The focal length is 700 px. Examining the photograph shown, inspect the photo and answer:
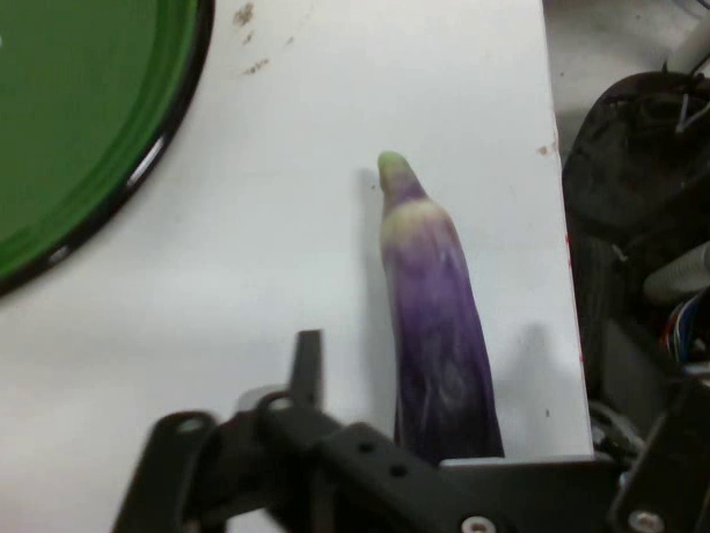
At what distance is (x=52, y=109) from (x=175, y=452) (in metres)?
0.153

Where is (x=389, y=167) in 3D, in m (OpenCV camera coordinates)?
(0.011, -0.031, 0.217)

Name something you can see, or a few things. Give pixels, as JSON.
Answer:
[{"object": "purple eggplant", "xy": [438, 328]}]

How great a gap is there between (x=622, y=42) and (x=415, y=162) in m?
0.743

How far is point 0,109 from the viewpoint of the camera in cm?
23.0

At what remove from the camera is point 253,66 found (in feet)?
0.769

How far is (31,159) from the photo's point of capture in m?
0.227

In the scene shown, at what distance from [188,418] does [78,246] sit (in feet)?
0.361

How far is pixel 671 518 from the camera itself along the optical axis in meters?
0.092

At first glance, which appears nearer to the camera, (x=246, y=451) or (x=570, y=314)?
(x=246, y=451)

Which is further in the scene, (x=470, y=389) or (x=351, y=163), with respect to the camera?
(x=351, y=163)

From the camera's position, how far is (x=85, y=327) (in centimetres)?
21.7

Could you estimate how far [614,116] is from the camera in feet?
2.242

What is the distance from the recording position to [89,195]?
0.734 feet

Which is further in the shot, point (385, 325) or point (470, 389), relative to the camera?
point (385, 325)

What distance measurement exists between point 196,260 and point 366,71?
0.084 metres

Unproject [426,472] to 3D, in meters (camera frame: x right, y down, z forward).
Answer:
(0.011, 0.031, 0.106)

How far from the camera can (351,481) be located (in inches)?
4.26
